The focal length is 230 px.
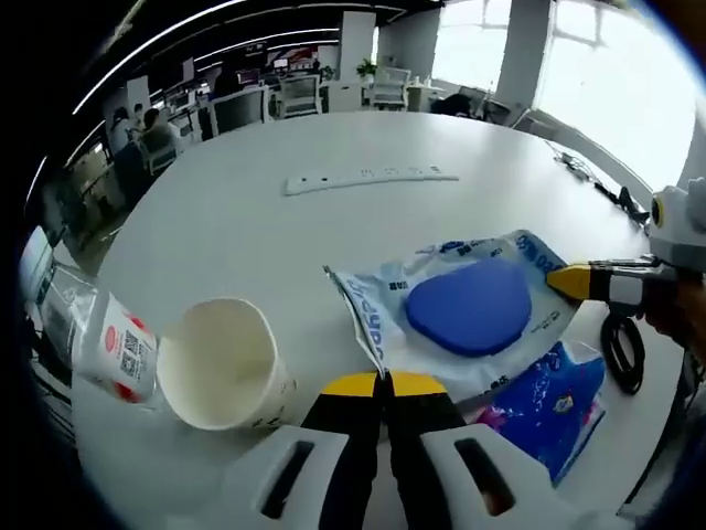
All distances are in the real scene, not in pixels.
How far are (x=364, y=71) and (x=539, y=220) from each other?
334.9 cm

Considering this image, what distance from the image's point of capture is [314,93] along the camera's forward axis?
6.840 feet

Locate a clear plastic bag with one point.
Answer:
(441,315)

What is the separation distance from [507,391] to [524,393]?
16mm

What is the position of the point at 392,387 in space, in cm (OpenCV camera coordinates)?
(0.7, 5.1, 9.5)

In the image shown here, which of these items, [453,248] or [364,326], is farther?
[453,248]

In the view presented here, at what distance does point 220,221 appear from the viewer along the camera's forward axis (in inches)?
10.79

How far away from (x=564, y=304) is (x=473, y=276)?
0.301 ft

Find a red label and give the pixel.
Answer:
[116,348]

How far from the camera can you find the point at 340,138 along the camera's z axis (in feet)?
1.603

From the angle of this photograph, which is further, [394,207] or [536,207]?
[536,207]

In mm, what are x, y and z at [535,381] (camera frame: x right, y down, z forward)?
(130, 89, 142)

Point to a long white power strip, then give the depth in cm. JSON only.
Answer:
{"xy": [370, 177], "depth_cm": 35.1}

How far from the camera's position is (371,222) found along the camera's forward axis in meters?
0.274

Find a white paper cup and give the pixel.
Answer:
(221, 364)

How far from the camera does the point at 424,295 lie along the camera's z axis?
0.163m

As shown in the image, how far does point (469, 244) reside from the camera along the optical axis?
0.205 metres

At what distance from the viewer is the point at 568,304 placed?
0.499ft

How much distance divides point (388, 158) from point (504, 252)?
0.307m

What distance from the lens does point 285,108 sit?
2.106 metres

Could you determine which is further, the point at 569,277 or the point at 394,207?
the point at 394,207
